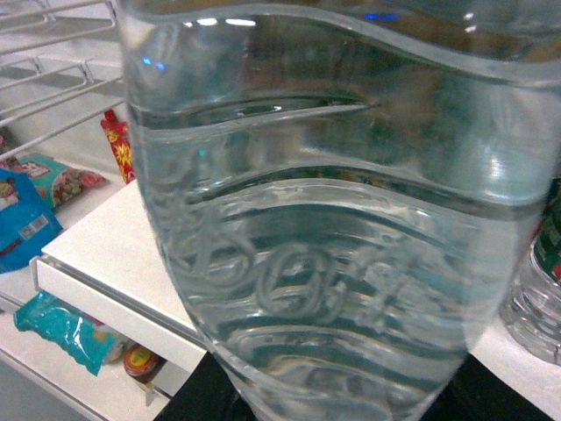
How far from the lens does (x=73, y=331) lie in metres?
0.489

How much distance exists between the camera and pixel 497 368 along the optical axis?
0.216 m

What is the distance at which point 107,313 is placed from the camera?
27.9cm

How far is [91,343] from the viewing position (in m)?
0.477

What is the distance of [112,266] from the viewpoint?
0.293 meters

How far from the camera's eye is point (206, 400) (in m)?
0.065

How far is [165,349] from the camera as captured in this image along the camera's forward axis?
25.8cm

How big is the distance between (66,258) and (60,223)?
1.510 ft

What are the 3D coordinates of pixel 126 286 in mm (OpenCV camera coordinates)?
(-126, 53, 276)

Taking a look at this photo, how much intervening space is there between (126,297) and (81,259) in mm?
66

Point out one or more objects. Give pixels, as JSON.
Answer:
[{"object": "water", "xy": [343, 220]}]

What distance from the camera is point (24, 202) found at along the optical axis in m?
0.594

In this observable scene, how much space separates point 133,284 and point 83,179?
22.63 inches

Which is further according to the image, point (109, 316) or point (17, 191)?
point (17, 191)

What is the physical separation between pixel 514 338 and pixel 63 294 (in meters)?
0.350

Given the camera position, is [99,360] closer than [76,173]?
Yes

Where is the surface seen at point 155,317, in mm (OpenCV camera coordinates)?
(-97, 73, 260)

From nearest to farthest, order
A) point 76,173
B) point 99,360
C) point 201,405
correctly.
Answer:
point 201,405 < point 99,360 < point 76,173
